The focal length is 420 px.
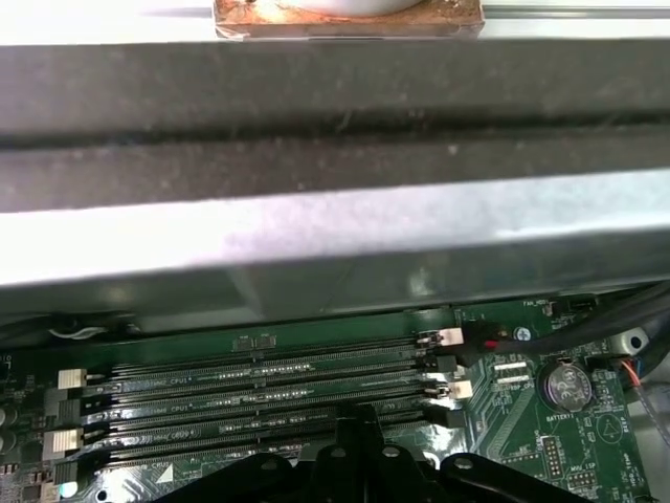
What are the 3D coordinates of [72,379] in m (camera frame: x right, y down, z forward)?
(-0.093, 0.043, 0.145)

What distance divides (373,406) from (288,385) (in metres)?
0.036

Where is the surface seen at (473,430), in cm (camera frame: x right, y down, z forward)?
(5.8, 7.3, 17.3)

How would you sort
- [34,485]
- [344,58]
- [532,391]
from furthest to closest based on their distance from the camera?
[532,391]
[34,485]
[344,58]

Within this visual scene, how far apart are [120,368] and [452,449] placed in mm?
139

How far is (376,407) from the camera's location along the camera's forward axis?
0.557 feet

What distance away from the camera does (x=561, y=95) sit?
3.6cm

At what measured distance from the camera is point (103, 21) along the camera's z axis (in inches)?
8.78

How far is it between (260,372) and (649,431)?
174 millimetres

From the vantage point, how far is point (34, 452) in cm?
15.3

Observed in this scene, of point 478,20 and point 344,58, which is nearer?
point 344,58

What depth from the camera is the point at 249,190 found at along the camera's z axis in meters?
0.032

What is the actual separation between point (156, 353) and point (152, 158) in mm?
155

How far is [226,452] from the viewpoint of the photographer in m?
0.160

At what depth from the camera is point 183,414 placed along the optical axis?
0.531ft

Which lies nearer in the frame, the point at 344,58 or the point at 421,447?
the point at 344,58

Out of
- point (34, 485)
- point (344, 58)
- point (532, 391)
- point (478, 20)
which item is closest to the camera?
point (344, 58)

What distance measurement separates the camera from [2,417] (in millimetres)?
149

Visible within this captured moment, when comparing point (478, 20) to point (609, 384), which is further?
point (478, 20)

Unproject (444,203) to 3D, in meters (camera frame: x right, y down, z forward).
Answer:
(0.009, -0.004, 0.034)

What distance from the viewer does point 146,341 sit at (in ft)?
0.550

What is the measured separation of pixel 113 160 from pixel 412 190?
0.023m
